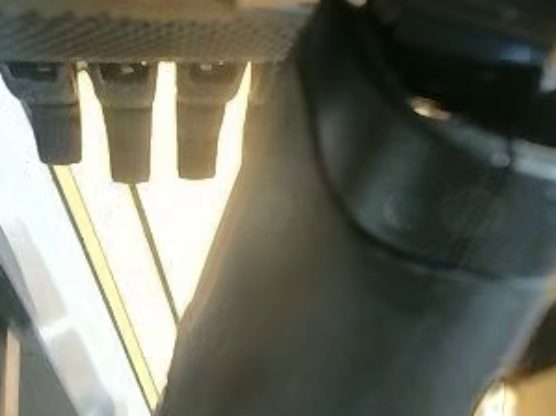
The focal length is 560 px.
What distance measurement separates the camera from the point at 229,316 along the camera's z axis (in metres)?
0.072

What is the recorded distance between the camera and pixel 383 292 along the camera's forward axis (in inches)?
2.46

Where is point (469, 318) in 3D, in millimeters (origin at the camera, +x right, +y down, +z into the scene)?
(20, 12, 63)

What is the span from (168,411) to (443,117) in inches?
2.33

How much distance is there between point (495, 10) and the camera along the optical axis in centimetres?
5.7

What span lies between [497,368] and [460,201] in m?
0.025

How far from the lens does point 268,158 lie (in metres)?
0.063

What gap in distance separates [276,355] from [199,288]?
0.015m

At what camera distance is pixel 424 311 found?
6.3cm

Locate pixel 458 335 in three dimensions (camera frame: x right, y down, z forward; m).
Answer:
(0.019, 0.014, 0.064)

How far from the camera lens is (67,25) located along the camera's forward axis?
64mm

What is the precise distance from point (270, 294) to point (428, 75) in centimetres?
2.9

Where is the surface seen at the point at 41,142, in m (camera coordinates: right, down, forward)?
(-0.048, -0.013, 0.110)

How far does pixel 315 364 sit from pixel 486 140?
0.031 m

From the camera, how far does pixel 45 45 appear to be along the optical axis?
2.71 inches

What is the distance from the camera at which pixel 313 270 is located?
0.207ft

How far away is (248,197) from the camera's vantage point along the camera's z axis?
66mm
